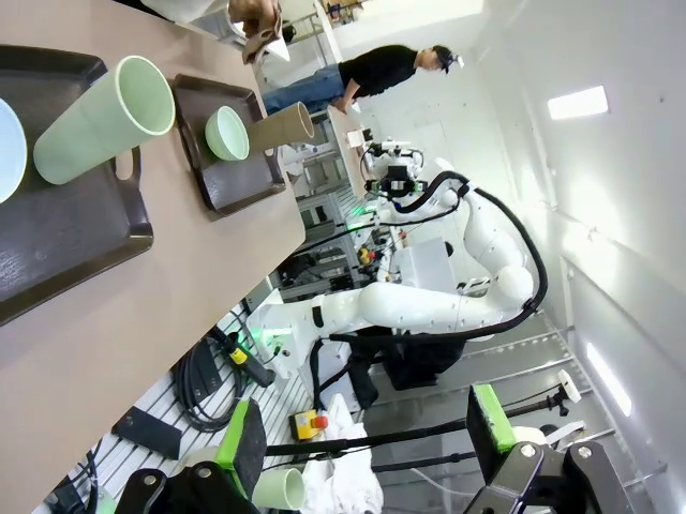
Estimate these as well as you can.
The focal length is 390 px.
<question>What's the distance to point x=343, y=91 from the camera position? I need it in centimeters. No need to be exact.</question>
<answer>244 cm</answer>
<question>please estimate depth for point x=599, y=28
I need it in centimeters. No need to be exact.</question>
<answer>194 cm</answer>
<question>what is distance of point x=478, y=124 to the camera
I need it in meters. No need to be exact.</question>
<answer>4.82 m</answer>
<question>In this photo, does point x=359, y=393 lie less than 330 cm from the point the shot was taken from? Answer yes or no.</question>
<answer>Yes</answer>
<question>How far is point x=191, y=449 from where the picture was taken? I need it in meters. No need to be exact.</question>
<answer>0.64 m</answer>
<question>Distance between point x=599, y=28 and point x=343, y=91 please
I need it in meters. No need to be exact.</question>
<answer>1.93 m</answer>
